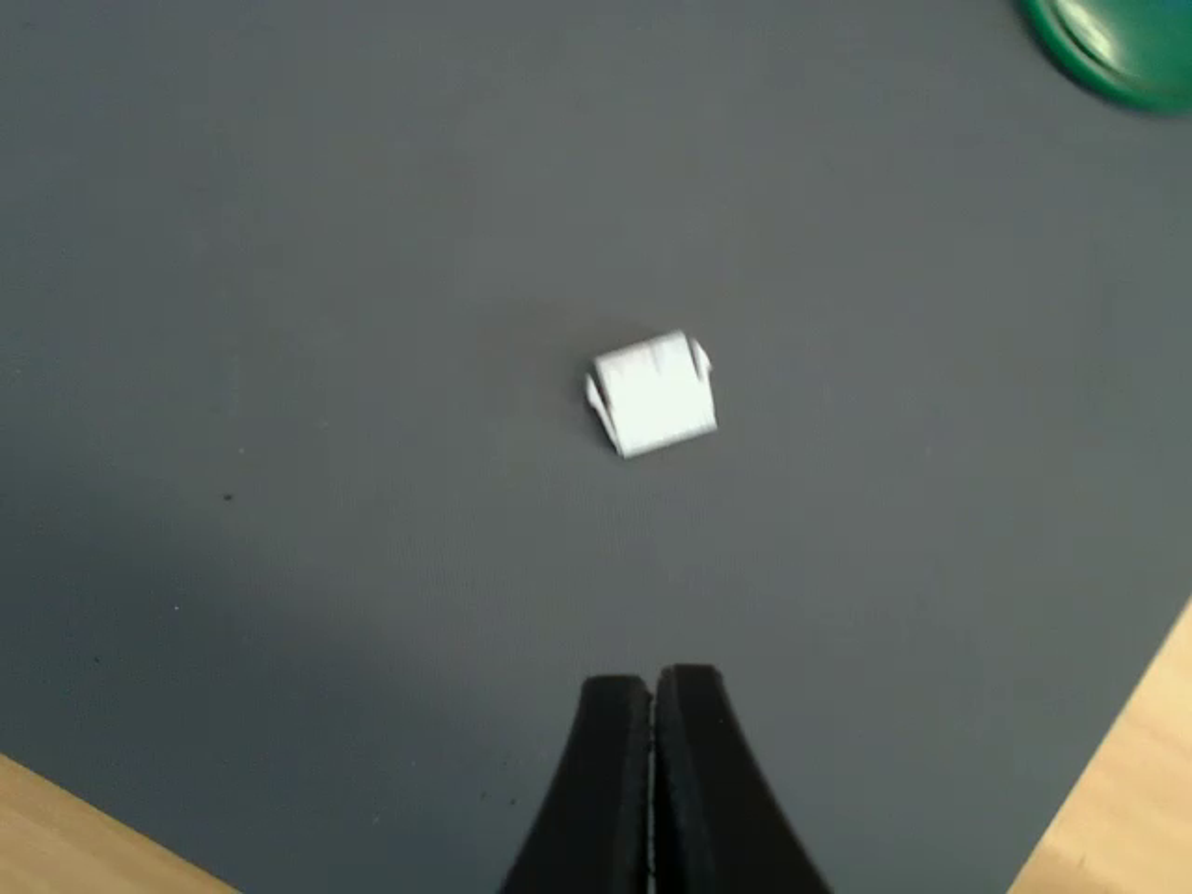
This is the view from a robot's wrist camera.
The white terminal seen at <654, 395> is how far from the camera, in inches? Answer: The estimated depth of the white terminal seen at <654, 395> from the camera is 10.9 in.
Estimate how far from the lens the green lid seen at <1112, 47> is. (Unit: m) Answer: The estimated depth of the green lid seen at <1112, 47> from the camera is 0.299 m.
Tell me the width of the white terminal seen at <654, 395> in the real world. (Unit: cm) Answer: Side to side, the width of the white terminal seen at <654, 395> is about 2.9 cm.
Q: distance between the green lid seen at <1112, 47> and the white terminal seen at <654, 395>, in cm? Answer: distance from the green lid seen at <1112, 47> to the white terminal seen at <654, 395> is roughly 15.4 cm
